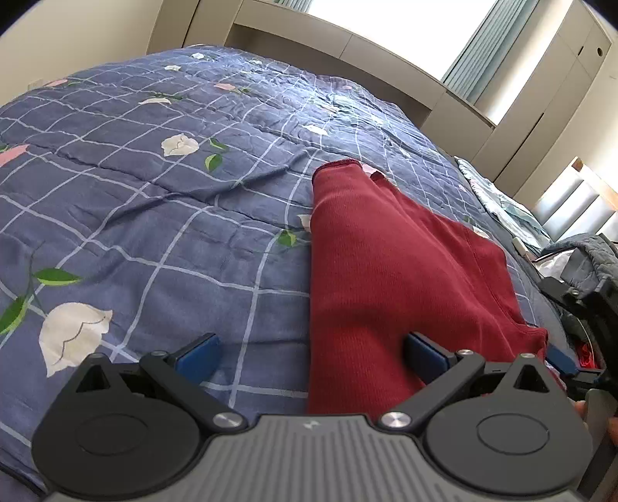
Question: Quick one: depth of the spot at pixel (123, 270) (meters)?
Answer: 0.159m

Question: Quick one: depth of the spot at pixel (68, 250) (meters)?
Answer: 0.143m

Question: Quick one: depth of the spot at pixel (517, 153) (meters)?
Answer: 1.622m

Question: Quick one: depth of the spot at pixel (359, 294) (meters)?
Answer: 0.150m

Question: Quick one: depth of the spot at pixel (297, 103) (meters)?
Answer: 0.597m

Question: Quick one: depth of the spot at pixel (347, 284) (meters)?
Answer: 0.155m

